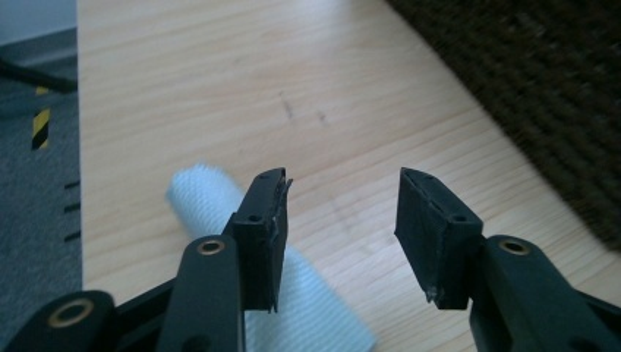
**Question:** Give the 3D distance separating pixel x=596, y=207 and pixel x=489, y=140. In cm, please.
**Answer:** ~7.0 cm

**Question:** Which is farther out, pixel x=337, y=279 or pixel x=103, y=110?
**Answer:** Pixel x=103, y=110.

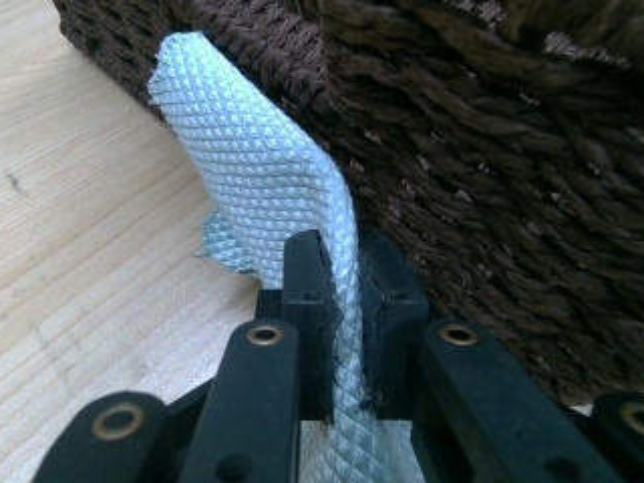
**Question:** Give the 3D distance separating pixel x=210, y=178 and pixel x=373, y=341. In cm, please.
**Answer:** ~6.9 cm

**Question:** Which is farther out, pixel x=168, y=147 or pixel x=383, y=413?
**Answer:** Pixel x=168, y=147.

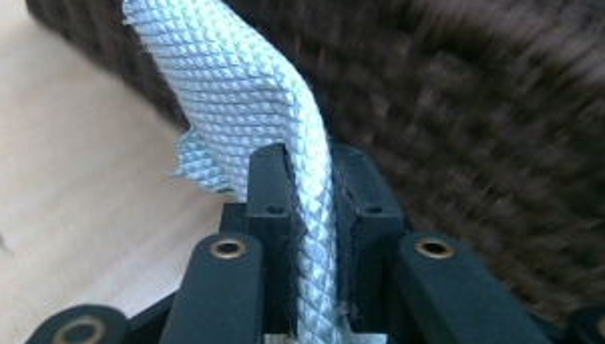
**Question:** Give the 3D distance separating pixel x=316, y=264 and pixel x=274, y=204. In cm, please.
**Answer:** ~1.5 cm

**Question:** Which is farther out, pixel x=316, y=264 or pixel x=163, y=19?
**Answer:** Pixel x=163, y=19.

